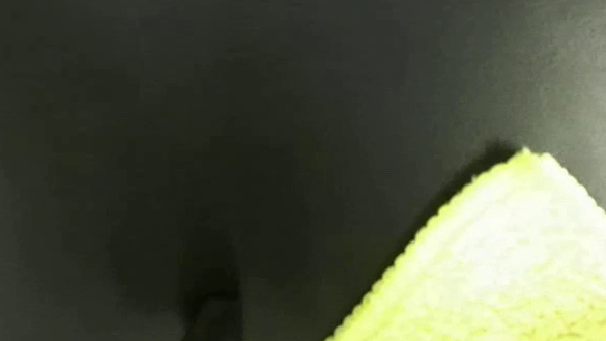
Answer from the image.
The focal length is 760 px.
Prompt: Say how far the point at [558, 195] is from the point at [340, 123]. (in millimetres) No need to be exact. Don't use digits.
Response: forty-nine millimetres

Prompt: Does the point at [558, 195] sit beyond the 300 millimetres mark from the camera? Return a boolean.
Response: false

Prompt: Next, the distance between the point at [88, 90] and the towel at [479, 325]. (in millimetres) No need to be exact. Don't use digits.
Response: ninety-five millimetres

Prompt: Depth reading at the point at [275, 133]? (in millimetres) No need to be exact. Don't use digits.
Response: one hundred fifty-five millimetres

Prompt: Work out how far the point at [340, 123] is from the camera's viewpoint. (in millimetres) No need to be exact. Don't use digits.
Response: one hundred fifty-six millimetres

Prompt: distance from camera to the towel at [479, 325]? (in millimetres) No need to be exact. Don't use digits.
Response: one hundred sixty-three millimetres

Prompt: Checking: how far is the point at [88, 90] from my camera right now? (in millimetres) No need to be exact. Don't use digits.
Response: one hundred fifty millimetres

